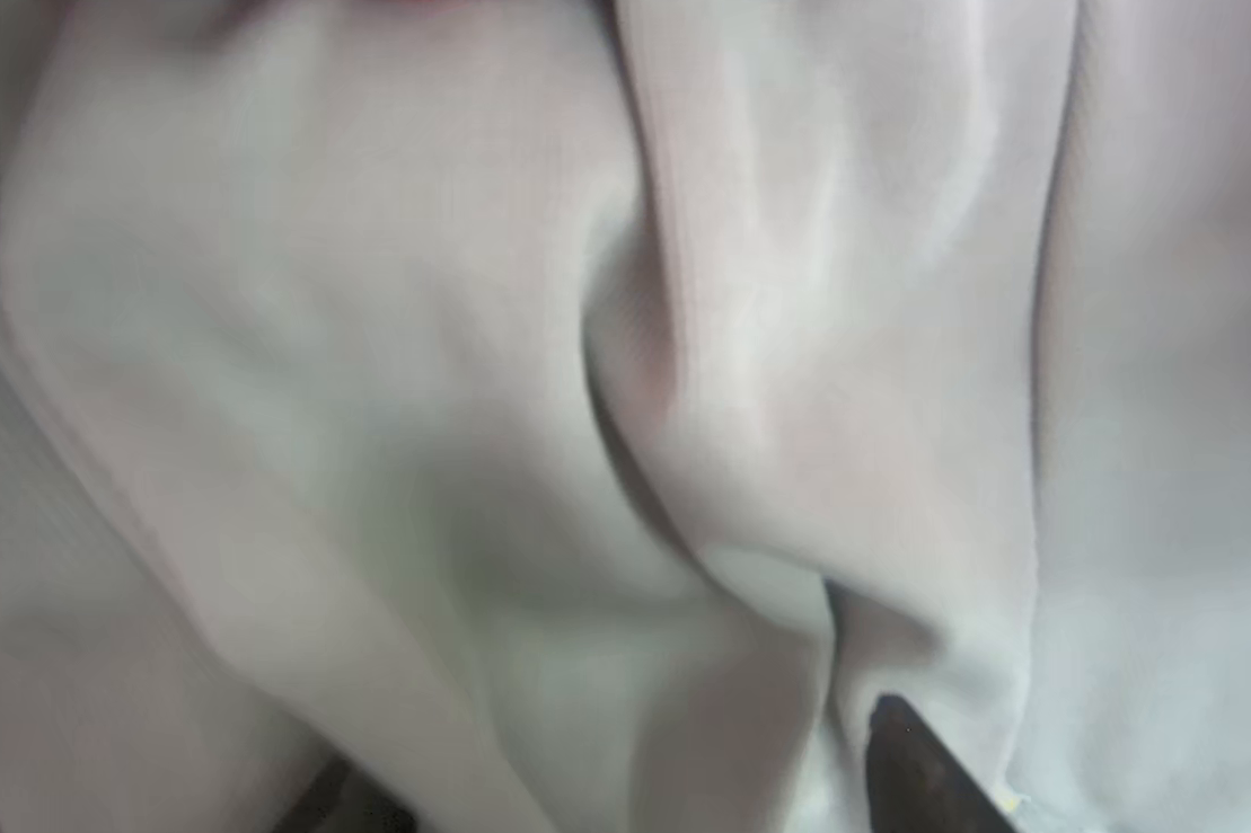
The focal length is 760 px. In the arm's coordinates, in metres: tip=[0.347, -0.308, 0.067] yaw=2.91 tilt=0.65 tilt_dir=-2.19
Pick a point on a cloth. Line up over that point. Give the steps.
Cloth: at (528, 381)
Where the gripper would land: (626, 728)
Gap right in the image ≈ -0.018 m
Gap up in the image ≈ 0.041 m
Image right, in the arm's axes = (cos(yaw), sin(yaw)) = (cos(2.91), sin(2.91)) = (-0.973, 0.230)
Image up, in the arm's axes = (-sin(yaw), cos(yaw)) = (-0.230, -0.973)
Move = gap right × image right + gap up × image up = -0.018 × (-0.973, 0.230) + 0.041 × (-0.230, -0.973) = (0.008, -0.044) m
Target = tip + move = (0.347, -0.308) + (0.008, -0.044) = (0.355, -0.352) m
Distance to move = √(0.008² + (-0.044)²) = 0.045 m
Lined up before the move (within 0.02 m)? 0.045 ≥ 0.02, so no
